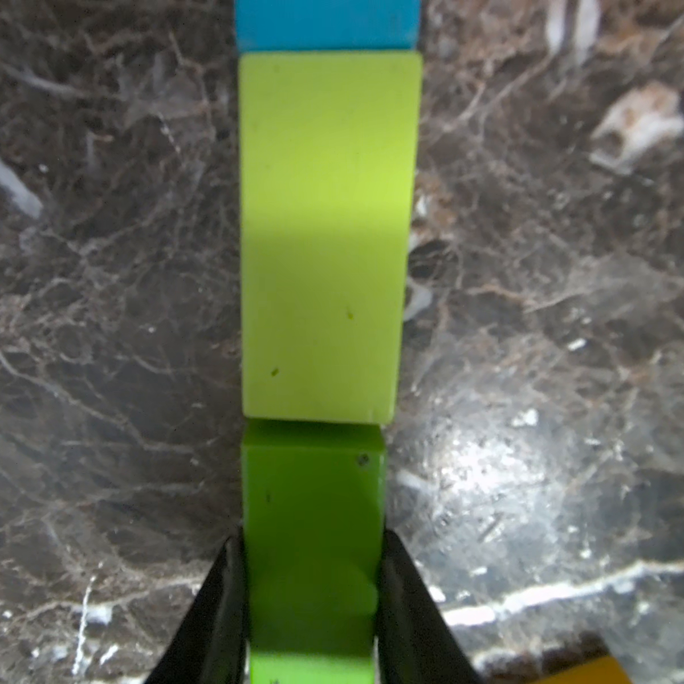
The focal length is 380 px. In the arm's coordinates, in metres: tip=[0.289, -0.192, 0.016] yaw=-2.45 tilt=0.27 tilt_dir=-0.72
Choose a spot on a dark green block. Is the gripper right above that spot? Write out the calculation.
Dark green block: at (311, 473)
Going straight down, the gripper lands at: (304, 548)
Error right in the image ≈ 0.002 m
Error up in the image ≈ 0.027 m
Image right, in the arm's axes = (cos(yaw), sin(yaw)) = (cos(-2.45), sin(-2.45)) = (-0.770, -0.638)
Image up, in the arm's axes = (-sin(yaw), cos(yaw)) = (0.638, -0.770)
Move = error right · image right + error up · image up = 0.002 · (-0.770, -0.638) + 0.027 · (0.638, -0.770) = (0.016, -0.022) m
Target = tip + move = (0.289, -0.192) + (0.016, -0.022) = (0.305, -0.214) m
Length of the move = √(0.016² + (-0.022)²) = 0.027 m
Lined up (within 0.02 m)? 0.027 ≥ 0.02, so no
